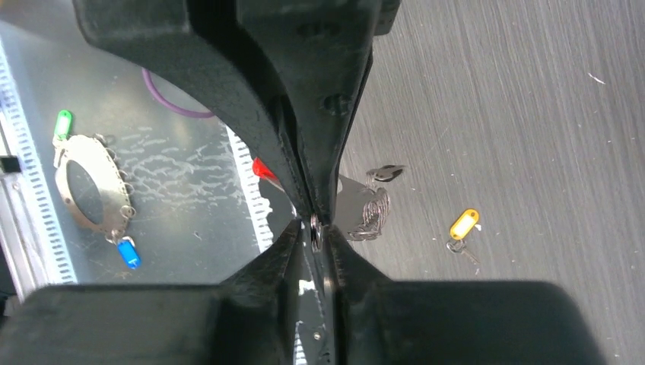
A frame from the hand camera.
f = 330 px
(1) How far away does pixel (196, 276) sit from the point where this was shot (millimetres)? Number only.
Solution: 529
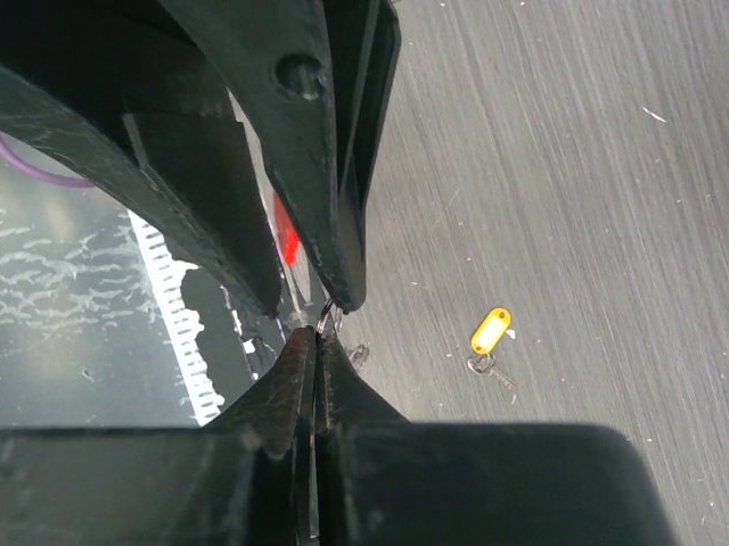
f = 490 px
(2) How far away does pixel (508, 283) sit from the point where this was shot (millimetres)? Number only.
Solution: 484
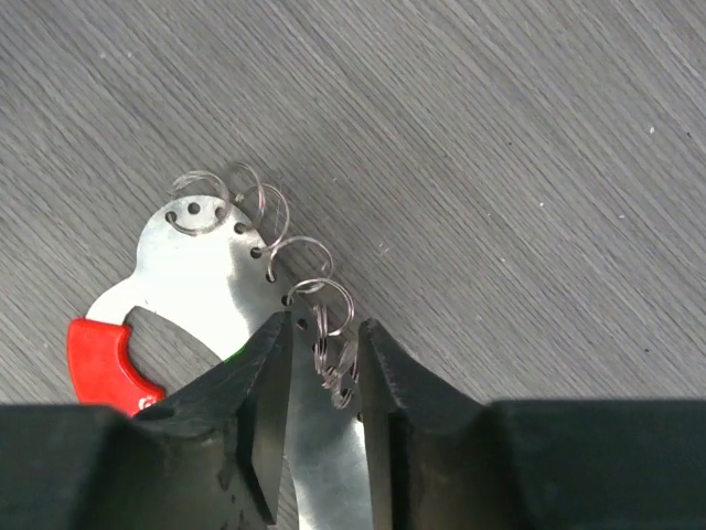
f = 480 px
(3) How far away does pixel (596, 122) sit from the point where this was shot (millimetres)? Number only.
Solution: 186
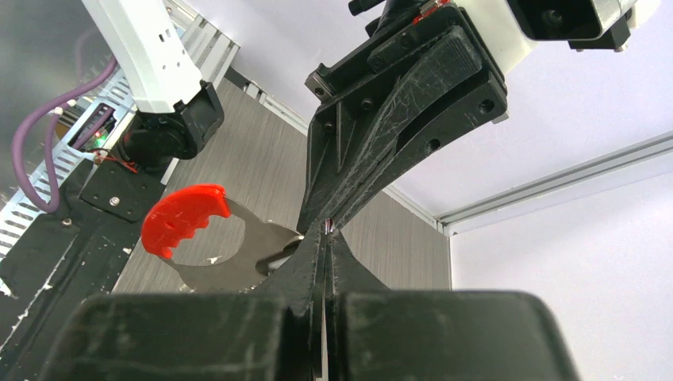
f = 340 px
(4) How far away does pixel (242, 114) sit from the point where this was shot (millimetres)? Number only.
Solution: 621
